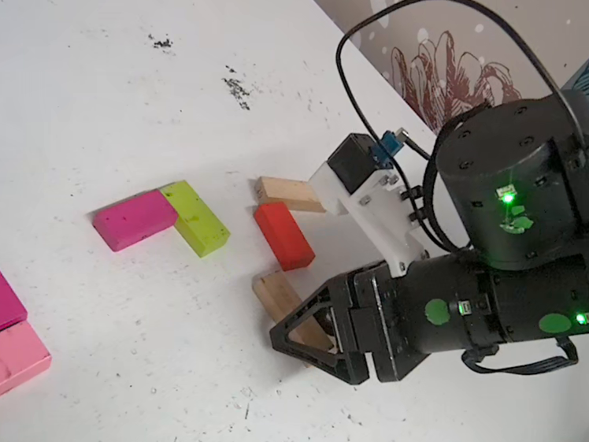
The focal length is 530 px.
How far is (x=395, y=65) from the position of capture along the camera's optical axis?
2.802ft

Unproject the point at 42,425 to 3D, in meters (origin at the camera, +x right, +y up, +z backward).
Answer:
(-0.147, -0.111, -0.285)

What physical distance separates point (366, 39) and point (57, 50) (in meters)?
0.520

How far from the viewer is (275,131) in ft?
1.921

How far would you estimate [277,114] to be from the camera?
23.94 inches

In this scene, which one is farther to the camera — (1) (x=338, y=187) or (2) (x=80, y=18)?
(2) (x=80, y=18)

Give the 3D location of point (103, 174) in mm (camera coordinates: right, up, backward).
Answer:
(-157, 34, -426)

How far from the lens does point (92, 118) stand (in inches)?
18.10

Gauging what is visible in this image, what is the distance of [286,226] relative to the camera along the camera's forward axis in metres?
0.476

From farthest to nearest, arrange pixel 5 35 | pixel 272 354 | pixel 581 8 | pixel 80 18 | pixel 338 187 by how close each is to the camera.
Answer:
pixel 581 8 → pixel 80 18 → pixel 5 35 → pixel 272 354 → pixel 338 187

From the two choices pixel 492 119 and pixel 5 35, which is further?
pixel 5 35

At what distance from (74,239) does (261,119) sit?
0.889 feet

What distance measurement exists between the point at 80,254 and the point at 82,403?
0.352ft

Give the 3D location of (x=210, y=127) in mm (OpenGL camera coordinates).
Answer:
(-86, 85, -536)

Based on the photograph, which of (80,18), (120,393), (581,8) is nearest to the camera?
(120,393)

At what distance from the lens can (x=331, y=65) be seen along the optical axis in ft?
2.445

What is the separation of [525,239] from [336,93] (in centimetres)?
46.8

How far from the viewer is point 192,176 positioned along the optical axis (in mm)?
478

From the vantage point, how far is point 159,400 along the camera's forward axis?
1.080ft

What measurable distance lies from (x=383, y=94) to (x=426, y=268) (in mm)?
471

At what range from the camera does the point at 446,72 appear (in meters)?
0.801

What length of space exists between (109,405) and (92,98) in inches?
10.77

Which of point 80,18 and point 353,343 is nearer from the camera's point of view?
point 353,343
